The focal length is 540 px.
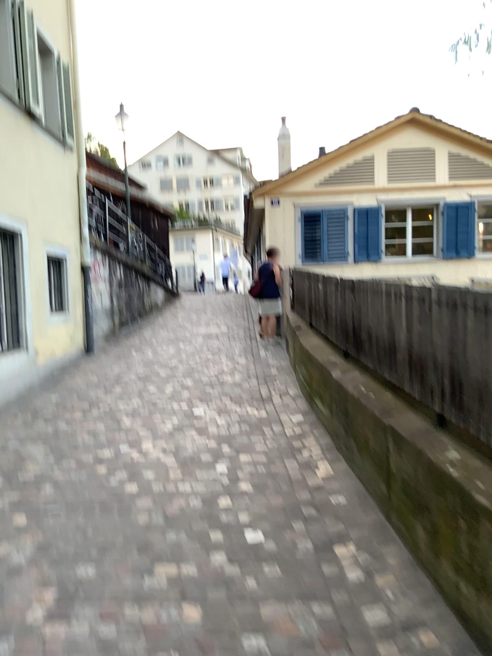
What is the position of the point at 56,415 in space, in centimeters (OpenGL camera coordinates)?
(-172, -86, -495)

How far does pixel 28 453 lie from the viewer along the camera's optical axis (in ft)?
12.8

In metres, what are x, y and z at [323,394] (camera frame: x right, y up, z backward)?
(0.63, -0.60, -4.39)

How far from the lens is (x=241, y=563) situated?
256 cm

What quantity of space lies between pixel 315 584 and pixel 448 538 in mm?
664

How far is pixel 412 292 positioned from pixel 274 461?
168 cm

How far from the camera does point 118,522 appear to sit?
2926 mm

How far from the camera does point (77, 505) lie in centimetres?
312

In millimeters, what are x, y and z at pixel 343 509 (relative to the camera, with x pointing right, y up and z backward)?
(556, -1067, -3064)

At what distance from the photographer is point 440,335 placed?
7.96 ft

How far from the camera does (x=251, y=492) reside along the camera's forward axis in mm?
3334

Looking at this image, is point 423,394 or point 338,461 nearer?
point 423,394

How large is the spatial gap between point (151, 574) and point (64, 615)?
1.37 ft

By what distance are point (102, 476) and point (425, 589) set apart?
2081 mm

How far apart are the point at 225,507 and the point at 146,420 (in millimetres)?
1775

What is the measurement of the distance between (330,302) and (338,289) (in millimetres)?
333

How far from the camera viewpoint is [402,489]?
2582mm

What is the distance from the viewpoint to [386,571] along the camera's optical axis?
245cm

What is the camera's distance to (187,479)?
3504 millimetres
